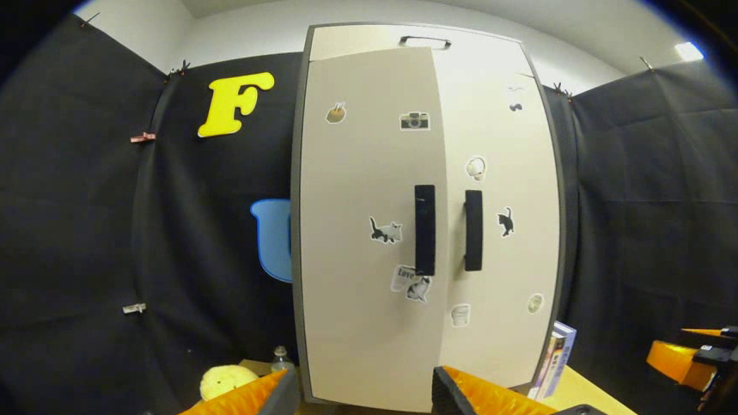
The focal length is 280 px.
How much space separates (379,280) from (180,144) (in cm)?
97.6

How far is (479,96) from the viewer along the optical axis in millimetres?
457

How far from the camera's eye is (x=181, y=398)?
65.0 centimetres

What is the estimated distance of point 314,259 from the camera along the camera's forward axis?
0.44 m

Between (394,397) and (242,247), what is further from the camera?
(242,247)

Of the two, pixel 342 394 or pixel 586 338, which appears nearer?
pixel 342 394

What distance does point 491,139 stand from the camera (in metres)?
0.44

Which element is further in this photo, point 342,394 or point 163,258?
point 163,258

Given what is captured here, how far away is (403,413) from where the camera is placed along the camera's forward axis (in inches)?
19.45

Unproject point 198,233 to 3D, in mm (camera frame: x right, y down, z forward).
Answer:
(-597, 82, 825)

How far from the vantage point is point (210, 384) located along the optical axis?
45.7 cm

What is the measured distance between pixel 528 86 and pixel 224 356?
1.31 metres

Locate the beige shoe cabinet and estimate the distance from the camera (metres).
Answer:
[371, 318], 0.404 metres

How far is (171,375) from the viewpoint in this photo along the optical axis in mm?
673

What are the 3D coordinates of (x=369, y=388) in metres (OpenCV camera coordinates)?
(0.004, 0.366, 0.392)

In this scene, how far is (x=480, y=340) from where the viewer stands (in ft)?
1.35

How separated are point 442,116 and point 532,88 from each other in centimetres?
28.8

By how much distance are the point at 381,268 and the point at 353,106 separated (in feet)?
1.03
